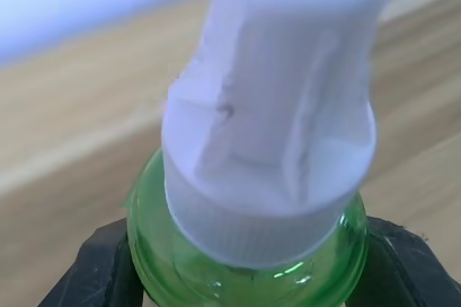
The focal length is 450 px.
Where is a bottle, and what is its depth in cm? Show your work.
Location: (247, 218)
Endpoints: (163, 126), (374, 142)
Span in pixels = sqrt((374 - 163)^2 + (142 - 126)^2) = 212 px
True span: about 2.8 cm
Depth = focal length * true span / span in pixels = 450 * 2.8 / 212 = 5.9 cm
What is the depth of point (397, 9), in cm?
19.6
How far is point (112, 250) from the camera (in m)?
0.07
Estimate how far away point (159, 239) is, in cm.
7.2
